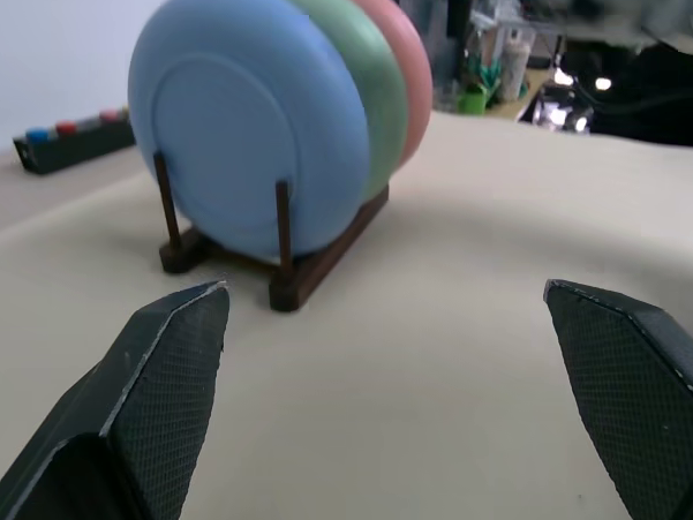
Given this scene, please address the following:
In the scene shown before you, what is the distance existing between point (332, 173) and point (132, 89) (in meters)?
0.15

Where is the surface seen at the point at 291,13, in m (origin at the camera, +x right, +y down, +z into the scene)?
(-0.032, -0.142, 0.258)

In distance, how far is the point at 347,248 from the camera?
1.305 ft

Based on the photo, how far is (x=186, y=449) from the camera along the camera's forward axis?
7.5cm

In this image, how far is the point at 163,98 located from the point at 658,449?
1.037 feet

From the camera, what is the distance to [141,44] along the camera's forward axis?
0.29 metres

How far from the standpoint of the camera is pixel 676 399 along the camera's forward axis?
0.06 metres

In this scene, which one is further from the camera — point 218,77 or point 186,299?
point 218,77

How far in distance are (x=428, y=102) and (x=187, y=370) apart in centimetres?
37.1

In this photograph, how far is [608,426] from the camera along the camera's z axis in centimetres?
7.9

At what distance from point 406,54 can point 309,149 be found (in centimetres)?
15.7

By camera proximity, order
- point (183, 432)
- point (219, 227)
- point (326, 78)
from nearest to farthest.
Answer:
point (183, 432), point (326, 78), point (219, 227)

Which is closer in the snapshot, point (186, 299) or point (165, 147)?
point (186, 299)

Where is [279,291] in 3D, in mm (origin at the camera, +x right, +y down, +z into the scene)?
(-47, 22, 322)

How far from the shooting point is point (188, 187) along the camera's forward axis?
1.091 feet

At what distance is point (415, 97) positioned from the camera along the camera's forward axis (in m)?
0.39

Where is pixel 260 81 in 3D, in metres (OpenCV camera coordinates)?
(-0.050, -0.104, 0.262)

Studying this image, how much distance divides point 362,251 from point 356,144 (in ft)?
0.44

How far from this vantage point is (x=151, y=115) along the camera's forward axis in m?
0.31

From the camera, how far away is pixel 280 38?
0.25 meters

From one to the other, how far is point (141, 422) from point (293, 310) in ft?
0.88

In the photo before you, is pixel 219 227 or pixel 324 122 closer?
pixel 324 122

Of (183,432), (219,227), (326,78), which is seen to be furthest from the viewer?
(219,227)
